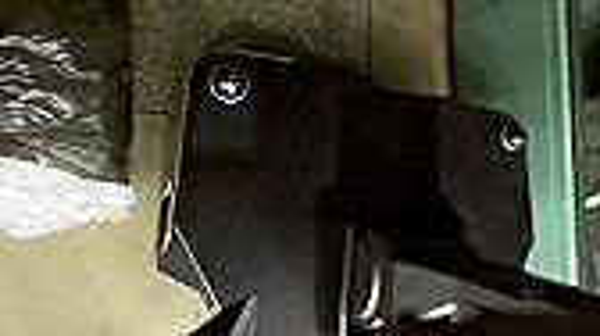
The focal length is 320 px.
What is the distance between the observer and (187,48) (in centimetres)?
67.9

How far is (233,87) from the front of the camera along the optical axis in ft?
1.42

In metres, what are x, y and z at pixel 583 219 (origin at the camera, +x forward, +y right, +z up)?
(0.651, 0.572, -0.104)

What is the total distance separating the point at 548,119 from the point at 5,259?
3.621 feet

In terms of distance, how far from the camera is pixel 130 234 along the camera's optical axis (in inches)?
25.32

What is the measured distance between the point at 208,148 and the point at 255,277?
17.8 cm

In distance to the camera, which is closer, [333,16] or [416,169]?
[416,169]

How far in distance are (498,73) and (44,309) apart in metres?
1.13

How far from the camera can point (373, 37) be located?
2.818 feet

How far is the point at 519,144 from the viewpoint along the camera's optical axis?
1.985 feet

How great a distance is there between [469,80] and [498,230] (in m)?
0.50

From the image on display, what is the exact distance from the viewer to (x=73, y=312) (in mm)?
616

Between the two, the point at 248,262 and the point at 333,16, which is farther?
the point at 333,16

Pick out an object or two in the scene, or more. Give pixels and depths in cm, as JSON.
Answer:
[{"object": "trash bag", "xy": [66, 80], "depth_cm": 43.5}, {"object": "smoother pale strip", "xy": [76, 287], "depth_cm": 61.7}]

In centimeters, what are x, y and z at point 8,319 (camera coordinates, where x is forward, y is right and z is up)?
(58.2, -52.4, -27.4)

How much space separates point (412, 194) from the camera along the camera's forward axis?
0.52 m

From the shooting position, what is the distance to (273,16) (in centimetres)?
75.3

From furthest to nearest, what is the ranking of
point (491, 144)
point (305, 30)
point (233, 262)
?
1. point (305, 30)
2. point (491, 144)
3. point (233, 262)
